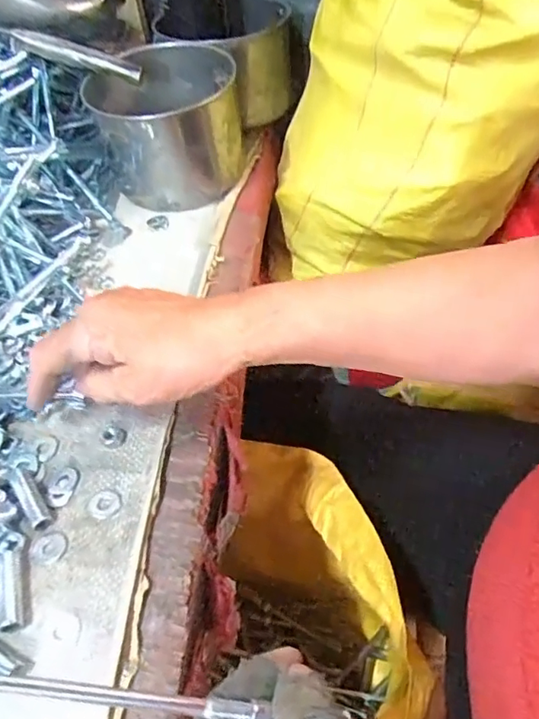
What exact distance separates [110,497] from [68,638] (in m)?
0.079

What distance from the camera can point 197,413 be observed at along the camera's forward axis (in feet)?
1.202

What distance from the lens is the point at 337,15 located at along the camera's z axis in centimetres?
46.4

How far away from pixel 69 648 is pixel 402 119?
45.3 cm

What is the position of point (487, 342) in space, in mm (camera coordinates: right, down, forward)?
(127, -10, 316)

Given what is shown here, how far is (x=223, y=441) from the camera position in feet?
1.199

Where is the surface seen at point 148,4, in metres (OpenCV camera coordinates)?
(-0.123, -0.359, 0.564)

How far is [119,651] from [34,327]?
23.5cm

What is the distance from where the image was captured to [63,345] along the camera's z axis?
30.6 centimetres

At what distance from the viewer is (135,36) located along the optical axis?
59.2 cm

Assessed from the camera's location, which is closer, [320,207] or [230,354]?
[230,354]

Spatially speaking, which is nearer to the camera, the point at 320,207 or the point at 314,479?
the point at 314,479

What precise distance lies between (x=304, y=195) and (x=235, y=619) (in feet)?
1.261

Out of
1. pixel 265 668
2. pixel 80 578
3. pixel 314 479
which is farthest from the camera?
pixel 314 479

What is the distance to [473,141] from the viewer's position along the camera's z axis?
455mm

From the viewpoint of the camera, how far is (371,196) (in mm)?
504

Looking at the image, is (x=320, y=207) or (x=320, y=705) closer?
(x=320, y=705)

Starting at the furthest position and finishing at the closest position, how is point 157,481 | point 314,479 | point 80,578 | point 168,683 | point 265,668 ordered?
point 314,479 → point 157,481 → point 80,578 → point 168,683 → point 265,668

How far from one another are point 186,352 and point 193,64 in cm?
34.1

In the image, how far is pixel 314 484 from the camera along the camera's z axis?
0.478 m

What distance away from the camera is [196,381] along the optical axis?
0.306 metres

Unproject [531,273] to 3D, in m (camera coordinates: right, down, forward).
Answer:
(0.154, -0.050, 0.318)

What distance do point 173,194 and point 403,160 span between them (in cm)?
20.9
